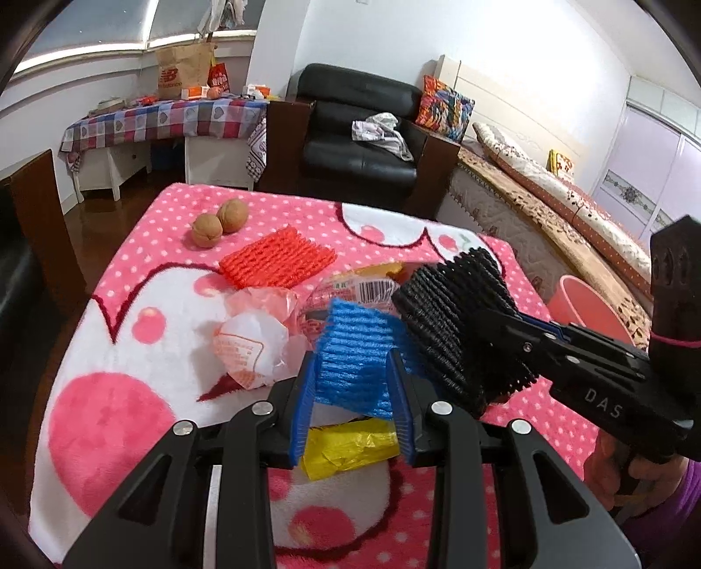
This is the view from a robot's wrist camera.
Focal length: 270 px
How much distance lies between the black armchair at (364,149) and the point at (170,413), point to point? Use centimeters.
126.5 cm
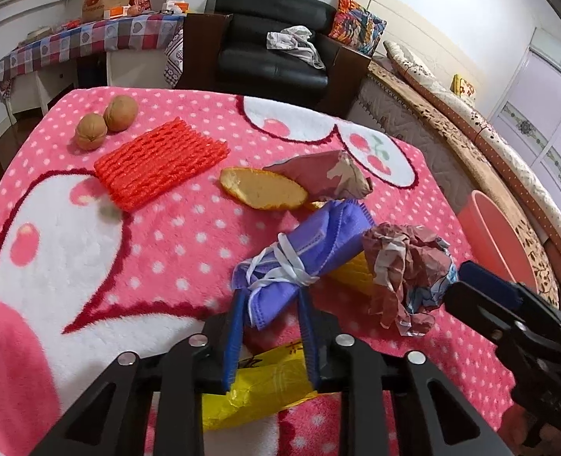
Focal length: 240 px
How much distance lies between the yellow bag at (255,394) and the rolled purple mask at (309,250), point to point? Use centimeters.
7.6 cm
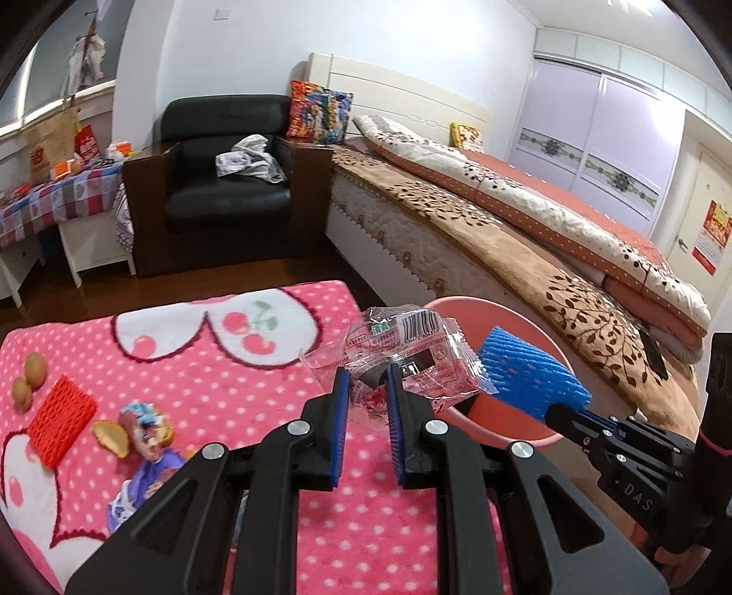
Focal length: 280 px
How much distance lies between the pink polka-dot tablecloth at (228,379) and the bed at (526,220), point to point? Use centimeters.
82.4 cm
